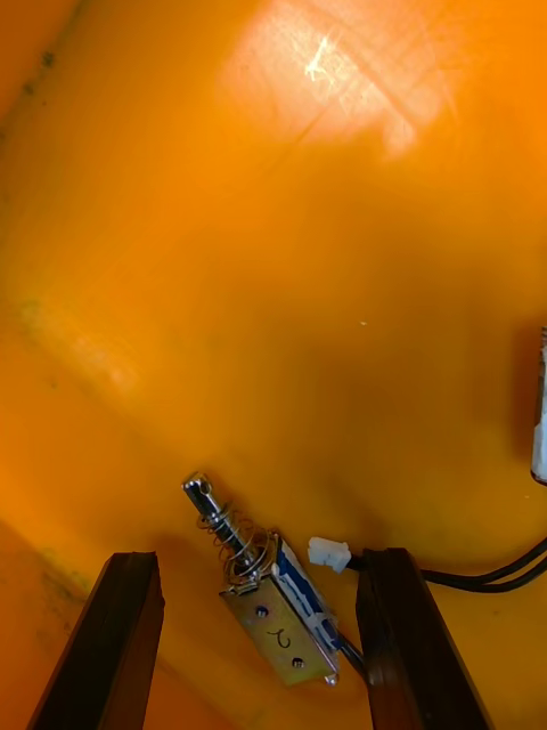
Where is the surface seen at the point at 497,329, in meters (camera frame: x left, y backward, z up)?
(-0.043, -0.082, 0.005)

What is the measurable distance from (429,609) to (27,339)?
0.320 feet

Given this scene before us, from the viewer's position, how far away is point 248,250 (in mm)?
85

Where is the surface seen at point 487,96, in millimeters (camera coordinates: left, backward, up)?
(-36, -71, 41)

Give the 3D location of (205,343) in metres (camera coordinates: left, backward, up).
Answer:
(0.012, -0.092, 0.002)

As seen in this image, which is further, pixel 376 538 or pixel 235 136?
pixel 376 538

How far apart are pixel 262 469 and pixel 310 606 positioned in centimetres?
3.1

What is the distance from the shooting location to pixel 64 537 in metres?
0.115

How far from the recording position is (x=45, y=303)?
9.5cm

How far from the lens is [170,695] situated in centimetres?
12.2

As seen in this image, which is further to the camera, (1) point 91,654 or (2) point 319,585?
(2) point 319,585

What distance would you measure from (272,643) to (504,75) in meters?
0.115

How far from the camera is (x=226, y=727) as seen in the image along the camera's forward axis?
126mm

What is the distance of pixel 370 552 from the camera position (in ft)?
0.317

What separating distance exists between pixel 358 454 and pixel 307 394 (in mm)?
17

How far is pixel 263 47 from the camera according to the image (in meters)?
0.074

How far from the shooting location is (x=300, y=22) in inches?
2.83

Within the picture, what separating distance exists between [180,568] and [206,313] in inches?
2.63

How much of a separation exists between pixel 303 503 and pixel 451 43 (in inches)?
3.56

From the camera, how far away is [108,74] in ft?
0.260
